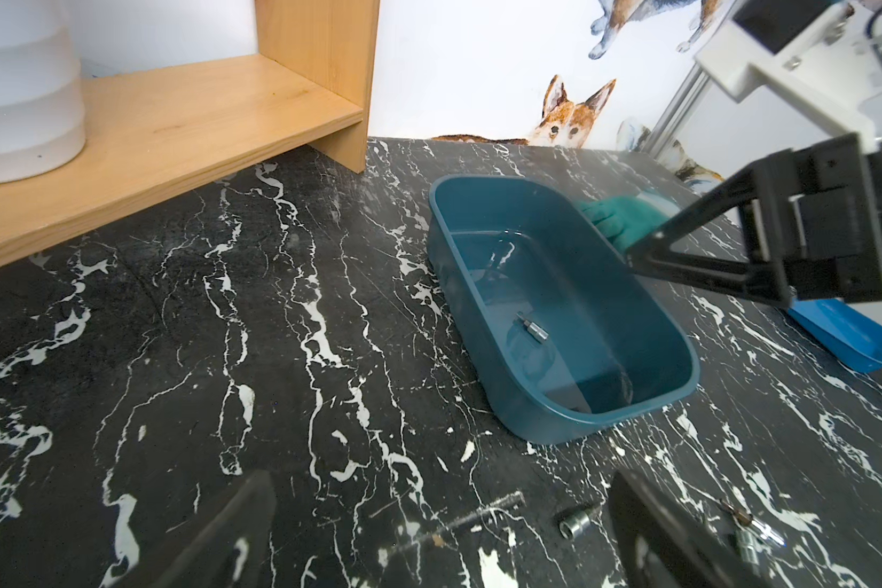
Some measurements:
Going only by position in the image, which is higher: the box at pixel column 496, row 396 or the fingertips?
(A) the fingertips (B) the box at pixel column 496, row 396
B
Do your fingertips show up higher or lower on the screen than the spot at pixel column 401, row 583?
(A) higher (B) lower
A
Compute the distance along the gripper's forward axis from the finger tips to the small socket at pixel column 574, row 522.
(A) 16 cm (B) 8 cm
B
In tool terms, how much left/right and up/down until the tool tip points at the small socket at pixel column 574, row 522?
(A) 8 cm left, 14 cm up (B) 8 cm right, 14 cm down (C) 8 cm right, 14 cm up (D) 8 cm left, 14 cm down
B
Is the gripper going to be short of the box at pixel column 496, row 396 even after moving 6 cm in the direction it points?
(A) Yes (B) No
A
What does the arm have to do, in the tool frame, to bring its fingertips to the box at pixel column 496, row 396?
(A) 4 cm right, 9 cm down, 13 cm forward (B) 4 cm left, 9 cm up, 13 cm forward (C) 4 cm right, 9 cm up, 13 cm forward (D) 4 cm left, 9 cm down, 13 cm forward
A
